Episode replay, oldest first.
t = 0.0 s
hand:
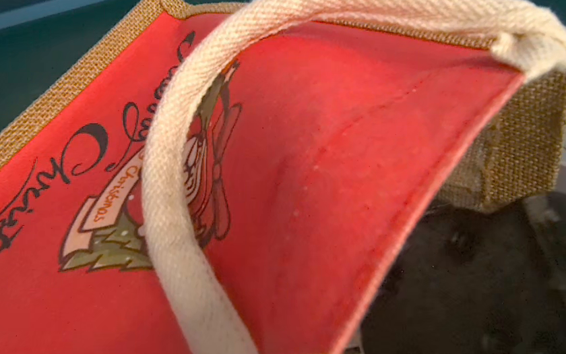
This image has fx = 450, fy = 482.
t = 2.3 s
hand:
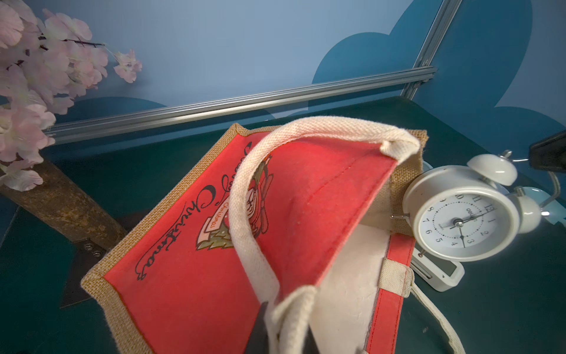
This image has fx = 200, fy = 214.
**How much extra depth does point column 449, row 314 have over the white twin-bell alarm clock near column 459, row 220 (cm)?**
11.9

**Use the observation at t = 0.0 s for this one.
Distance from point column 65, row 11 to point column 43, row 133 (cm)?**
38.2

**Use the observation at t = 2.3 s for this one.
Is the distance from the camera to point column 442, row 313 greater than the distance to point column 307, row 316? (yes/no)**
Yes

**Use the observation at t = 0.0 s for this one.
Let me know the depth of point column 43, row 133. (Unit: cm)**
22.2

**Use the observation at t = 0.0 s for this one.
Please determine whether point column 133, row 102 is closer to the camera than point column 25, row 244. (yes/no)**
No

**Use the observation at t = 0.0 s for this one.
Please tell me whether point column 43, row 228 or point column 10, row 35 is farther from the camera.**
point column 10, row 35

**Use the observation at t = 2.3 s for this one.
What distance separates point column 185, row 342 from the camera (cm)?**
13.8

